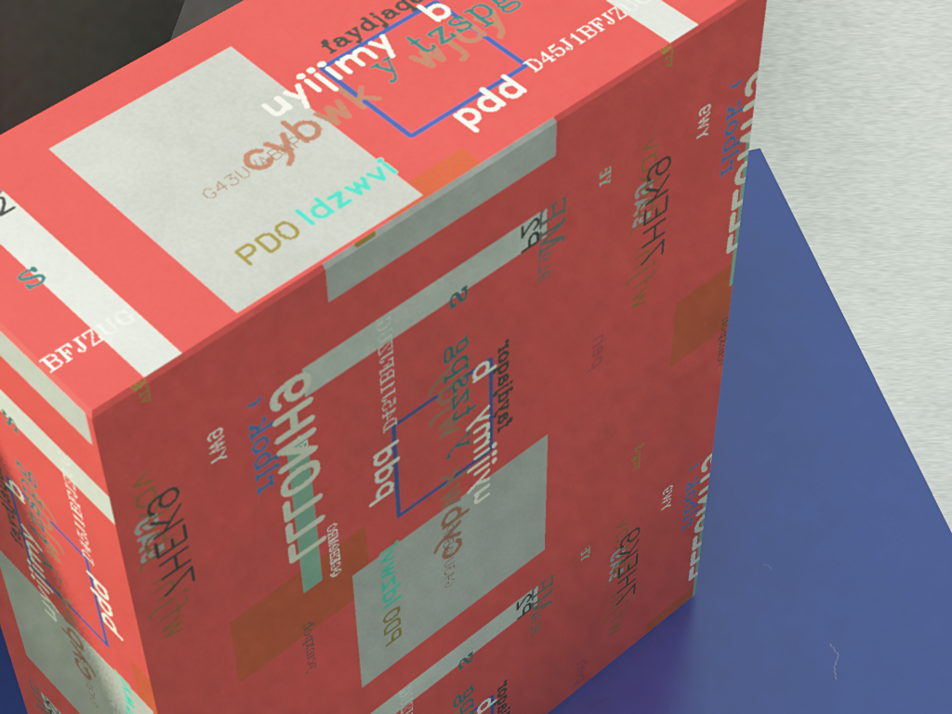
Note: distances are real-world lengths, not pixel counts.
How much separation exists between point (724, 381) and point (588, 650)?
0.108 metres

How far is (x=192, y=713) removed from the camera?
40.3 cm

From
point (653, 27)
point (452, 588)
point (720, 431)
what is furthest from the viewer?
point (720, 431)

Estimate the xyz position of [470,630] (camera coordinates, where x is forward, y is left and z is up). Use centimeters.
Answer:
(46.6, 0.1, -6.0)

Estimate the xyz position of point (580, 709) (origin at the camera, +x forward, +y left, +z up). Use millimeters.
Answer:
(524, -26, -87)

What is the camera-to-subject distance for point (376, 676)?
0.447 meters

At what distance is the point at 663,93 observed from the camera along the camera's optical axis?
1.291ft

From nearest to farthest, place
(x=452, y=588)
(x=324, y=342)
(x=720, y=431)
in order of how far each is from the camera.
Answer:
(x=324, y=342) < (x=452, y=588) < (x=720, y=431)

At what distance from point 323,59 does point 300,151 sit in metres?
0.024

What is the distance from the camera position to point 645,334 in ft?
1.456

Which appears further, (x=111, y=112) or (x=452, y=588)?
(x=452, y=588)

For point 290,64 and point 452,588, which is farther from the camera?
point 452,588

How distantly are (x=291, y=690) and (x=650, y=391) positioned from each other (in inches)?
4.01

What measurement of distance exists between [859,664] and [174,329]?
0.831 ft

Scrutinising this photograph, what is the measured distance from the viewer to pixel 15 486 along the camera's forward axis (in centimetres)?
38.6

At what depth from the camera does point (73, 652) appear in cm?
41.8

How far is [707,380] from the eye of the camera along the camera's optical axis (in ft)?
1.567

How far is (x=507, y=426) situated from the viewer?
0.425m

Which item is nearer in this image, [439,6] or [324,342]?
[324,342]

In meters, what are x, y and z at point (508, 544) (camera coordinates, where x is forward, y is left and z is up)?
(0.455, -0.007, -0.040)

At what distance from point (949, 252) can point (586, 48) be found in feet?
5.220

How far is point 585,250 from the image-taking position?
1.334ft

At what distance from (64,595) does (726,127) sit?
15.6 centimetres
